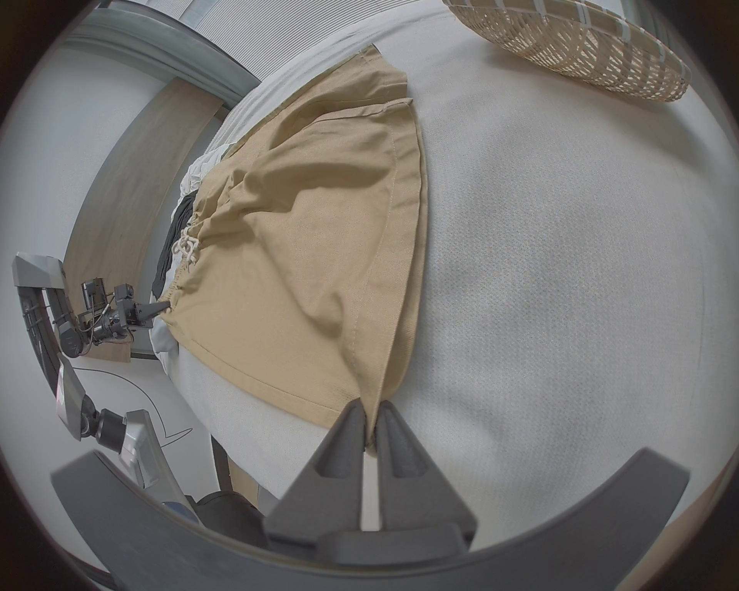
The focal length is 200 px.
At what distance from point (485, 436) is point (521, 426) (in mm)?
19

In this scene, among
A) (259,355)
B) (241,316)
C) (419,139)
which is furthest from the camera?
(241,316)

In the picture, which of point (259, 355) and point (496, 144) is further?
point (259, 355)

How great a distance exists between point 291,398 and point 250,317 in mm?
86

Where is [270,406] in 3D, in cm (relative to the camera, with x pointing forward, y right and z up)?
(14.7, -8.5, -9.6)

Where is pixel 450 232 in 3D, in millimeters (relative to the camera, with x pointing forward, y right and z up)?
(103, 45, 35)

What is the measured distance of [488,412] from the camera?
0.080 m

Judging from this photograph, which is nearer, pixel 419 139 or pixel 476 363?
pixel 476 363

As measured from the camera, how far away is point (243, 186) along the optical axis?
167 millimetres

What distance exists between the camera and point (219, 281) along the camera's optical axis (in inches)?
8.06

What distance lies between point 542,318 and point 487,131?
0.396ft

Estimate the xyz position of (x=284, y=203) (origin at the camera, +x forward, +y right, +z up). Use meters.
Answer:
(0.160, -0.075, 0.082)

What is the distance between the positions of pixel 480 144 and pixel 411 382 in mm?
150

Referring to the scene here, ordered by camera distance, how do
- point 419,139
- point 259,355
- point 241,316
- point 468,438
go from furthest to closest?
point 241,316, point 259,355, point 419,139, point 468,438

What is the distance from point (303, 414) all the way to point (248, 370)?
7.2 centimetres

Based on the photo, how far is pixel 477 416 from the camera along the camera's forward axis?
82mm

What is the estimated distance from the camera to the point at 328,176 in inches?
5.32

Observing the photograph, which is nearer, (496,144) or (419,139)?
(496,144)

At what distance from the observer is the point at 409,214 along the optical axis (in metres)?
0.107

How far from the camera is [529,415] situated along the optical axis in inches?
2.72

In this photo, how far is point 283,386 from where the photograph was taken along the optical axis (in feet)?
0.440

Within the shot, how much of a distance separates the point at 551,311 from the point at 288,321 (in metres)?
0.163

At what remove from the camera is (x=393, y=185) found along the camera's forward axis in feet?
0.381
